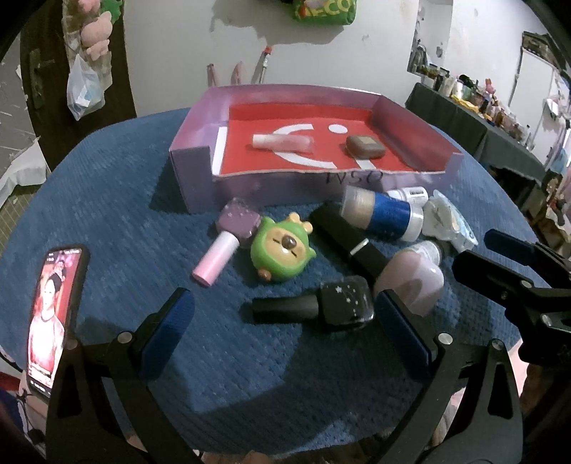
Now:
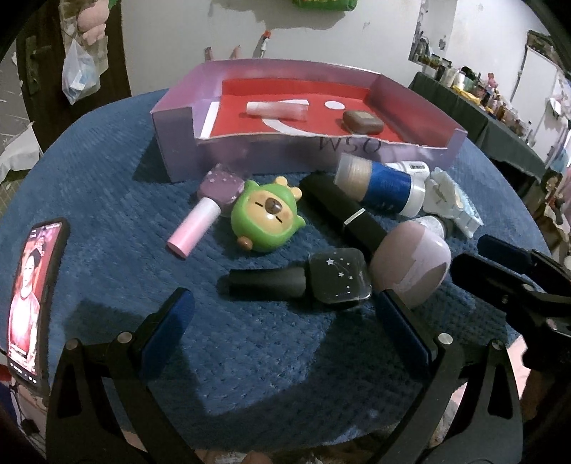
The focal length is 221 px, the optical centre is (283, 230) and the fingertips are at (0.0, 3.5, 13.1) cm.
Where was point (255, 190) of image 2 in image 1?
[272, 227]
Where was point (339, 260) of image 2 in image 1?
[347, 287]
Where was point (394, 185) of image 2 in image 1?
[394, 215]
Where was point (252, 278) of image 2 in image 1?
[270, 304]
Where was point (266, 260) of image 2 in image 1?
[281, 288]
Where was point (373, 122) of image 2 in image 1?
[375, 147]
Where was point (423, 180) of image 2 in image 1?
[421, 206]
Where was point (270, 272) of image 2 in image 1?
[286, 299]
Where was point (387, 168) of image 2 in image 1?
[388, 198]
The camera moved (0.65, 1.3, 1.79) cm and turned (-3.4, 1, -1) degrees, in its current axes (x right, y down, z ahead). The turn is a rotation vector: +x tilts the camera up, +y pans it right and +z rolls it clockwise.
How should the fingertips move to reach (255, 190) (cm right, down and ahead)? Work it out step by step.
Same point in image 1: (272, 227)
Lens distortion: small
With the camera's turn undone = (272, 227) rotated by (3.4, -1, 1) degrees = (268, 214)
Parallax in y = 214 - 190 = 24 px
Pixels from centre = 214 - 230 = -16 px
Depth = (focal length · move down - pixels from centre · move ahead) / parallax = (221 · 1.3 - (-16) · 1.79) / 24 = (287.3 - (-28.64)) / 24 = 315.94 / 24 = 13.2 cm
Right of the camera = (x - centre x) · depth / focal length = (255 - 283) · 13.2 / 221 = -1.7 cm
Down from the camera = (y - centre y) · depth / focal length = (190 - 230) · 13.2 / 221 = -2.4 cm
Offset = (right, down, depth) - fingertips = (-1.7, -2.4, 13.2) - (0.0, 3.5, 13.1) = (-1.7, -5.9, 0.1) cm
If I closed now, would that point be between the fingertips? no
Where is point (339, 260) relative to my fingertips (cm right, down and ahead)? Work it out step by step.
Same point in image 1: (347, 287)
Lens distortion: too large to triangulate
Estimated depth ≈ 12.0 cm
Right of the camera ≈ 3.2 cm
Down from the camera ≈ 1.7 cm
Offset = (right, down, depth) - fingertips = (3.2, 1.7, 12.0) - (0.0, 3.5, 13.1) = (3.2, -1.8, -1.1) cm
If I closed now, would that point be between the fingertips? no
